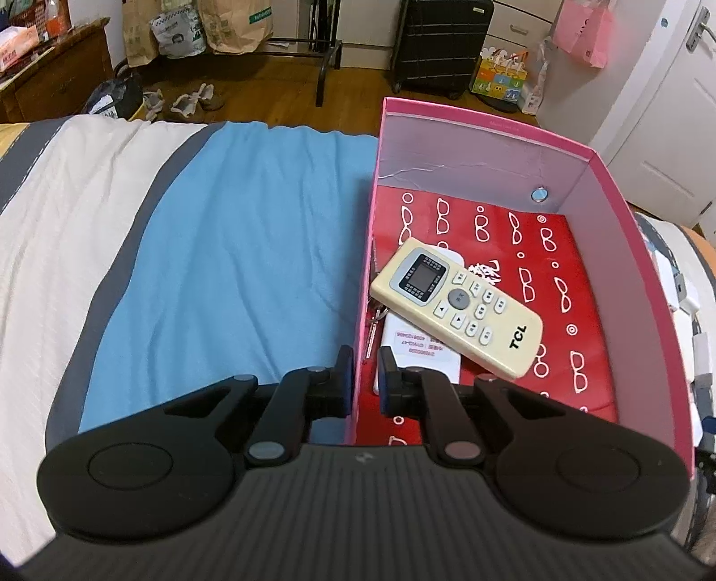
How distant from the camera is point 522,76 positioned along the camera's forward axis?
4.221 feet

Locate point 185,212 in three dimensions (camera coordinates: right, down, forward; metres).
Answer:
(-0.170, -0.063, 0.284)

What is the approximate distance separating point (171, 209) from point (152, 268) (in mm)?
68

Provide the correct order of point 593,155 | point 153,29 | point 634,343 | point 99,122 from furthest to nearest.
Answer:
point 153,29 → point 99,122 → point 593,155 → point 634,343

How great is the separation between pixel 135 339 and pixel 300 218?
178mm

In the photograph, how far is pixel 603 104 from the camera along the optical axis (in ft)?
2.992

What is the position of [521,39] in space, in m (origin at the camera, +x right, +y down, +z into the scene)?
(0.774, -1.166, 1.189)

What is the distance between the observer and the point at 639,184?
109.1cm

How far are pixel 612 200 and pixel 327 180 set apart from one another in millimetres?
269

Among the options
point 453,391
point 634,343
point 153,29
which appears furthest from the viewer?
point 153,29

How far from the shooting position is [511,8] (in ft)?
3.473

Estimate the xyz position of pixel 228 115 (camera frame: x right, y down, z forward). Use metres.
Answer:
(-0.501, -0.610, 1.074)

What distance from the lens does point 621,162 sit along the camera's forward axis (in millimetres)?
1038

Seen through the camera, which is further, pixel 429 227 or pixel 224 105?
pixel 224 105

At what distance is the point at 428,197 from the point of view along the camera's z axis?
0.296 m

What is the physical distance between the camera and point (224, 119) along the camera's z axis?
3.466 ft

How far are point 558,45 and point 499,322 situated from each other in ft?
4.988

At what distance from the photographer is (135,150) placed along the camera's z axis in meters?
0.327

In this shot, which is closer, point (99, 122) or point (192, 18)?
point (99, 122)

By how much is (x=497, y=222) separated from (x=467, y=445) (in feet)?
0.877

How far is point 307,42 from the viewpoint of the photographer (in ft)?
4.056

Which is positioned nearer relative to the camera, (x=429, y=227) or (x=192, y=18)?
(x=429, y=227)

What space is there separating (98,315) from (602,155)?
1.558m
